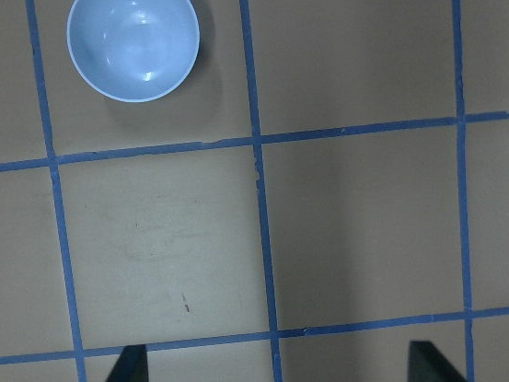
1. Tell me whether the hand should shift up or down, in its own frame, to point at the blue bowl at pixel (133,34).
up
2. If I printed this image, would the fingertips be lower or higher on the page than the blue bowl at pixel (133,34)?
lower
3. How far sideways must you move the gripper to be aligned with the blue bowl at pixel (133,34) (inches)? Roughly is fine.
left: 5
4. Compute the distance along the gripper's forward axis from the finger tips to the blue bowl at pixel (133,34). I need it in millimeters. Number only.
344
